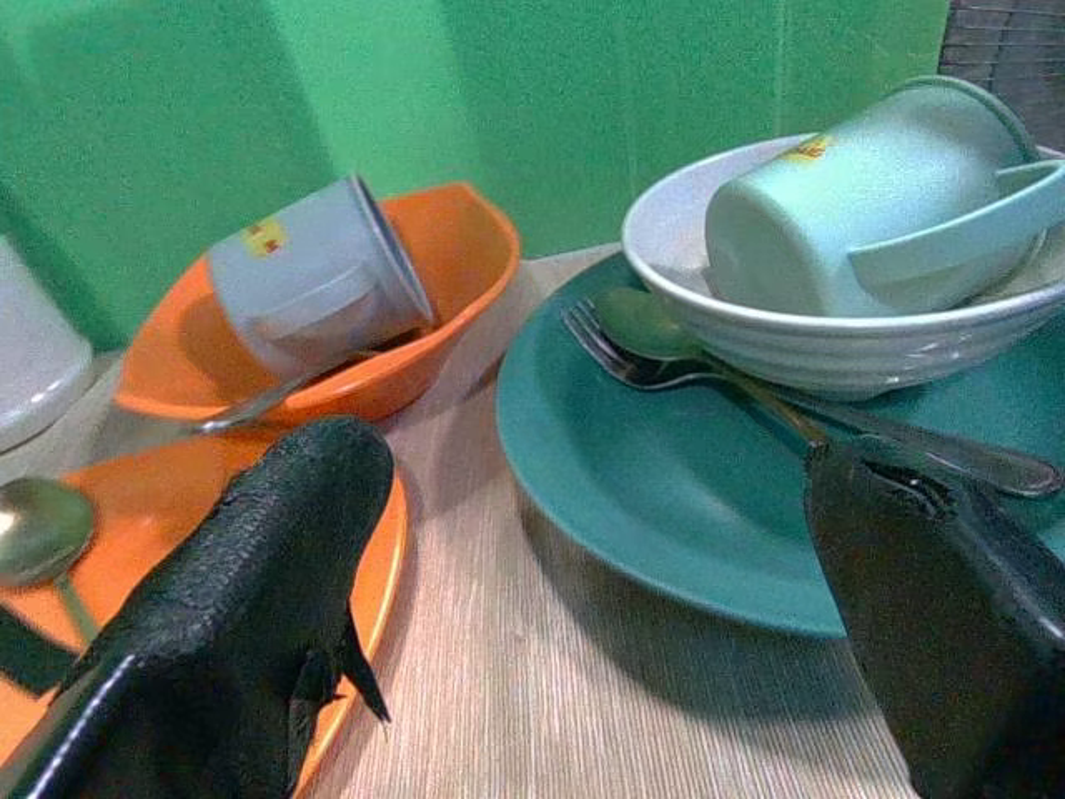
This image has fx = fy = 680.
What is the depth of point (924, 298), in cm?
19.5
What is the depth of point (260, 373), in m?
0.31
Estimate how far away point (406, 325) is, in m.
0.31
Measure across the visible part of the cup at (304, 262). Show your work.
Real span ≈ 7.2 cm
Edges: (279, 211), (349, 351)
Span in pixels = sqrt((349 - 279)^2 + (351 - 211)^2) = 157 px
